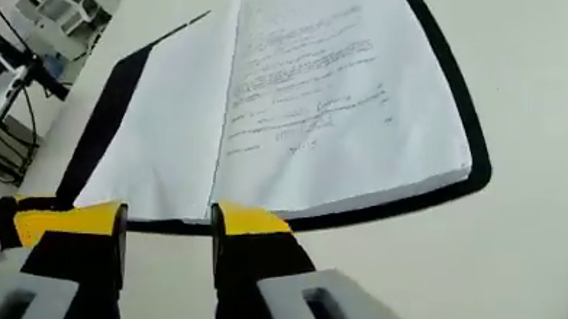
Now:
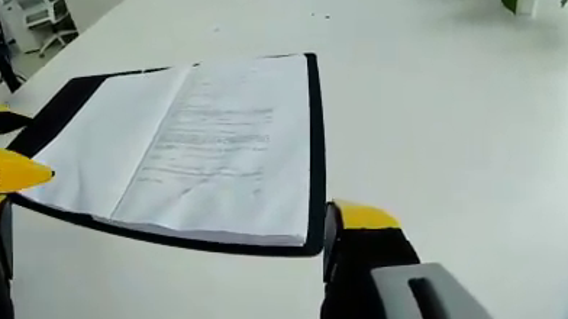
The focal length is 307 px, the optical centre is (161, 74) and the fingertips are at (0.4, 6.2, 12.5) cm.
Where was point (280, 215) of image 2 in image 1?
[435, 142]
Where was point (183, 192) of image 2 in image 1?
[290, 152]
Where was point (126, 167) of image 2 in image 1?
[207, 142]
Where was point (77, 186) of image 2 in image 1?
[154, 186]
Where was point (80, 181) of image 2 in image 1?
[156, 179]
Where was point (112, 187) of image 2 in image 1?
[197, 175]
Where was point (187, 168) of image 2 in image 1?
[285, 118]
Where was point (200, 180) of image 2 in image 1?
[307, 128]
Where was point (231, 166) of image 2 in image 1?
[339, 95]
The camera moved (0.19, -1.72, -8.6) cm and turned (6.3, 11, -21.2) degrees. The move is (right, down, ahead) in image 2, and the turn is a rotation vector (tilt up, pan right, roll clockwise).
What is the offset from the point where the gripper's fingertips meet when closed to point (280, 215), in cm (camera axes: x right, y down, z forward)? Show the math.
Same point in image 1: (435, 142)
Lens distortion: too large to triangulate
Depth ≈ 22.0 cm
Right of the camera ≈ 9.8 cm
Down from the camera ≈ 11.6 cm
Offset = (right, down, depth) - fingertips = (9.8, 11.6, 22.0) - (0.4, 6.2, 12.5) = (9.4, 5.4, 9.5) cm
Between the fingers? no
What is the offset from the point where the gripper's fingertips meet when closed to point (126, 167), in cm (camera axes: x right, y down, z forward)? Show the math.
Same point in image 1: (207, 142)
Lens distortion: too large to triangulate
Depth ≈ 34.2 cm
Right of the camera ≈ -4.0 cm
Down from the camera ≈ 10.8 cm
Offset = (right, down, depth) - fingertips = (-4.0, 10.8, 34.2) - (0.4, 6.2, 12.5) = (-4.4, 4.6, 21.7) cm
Between the fingers? no
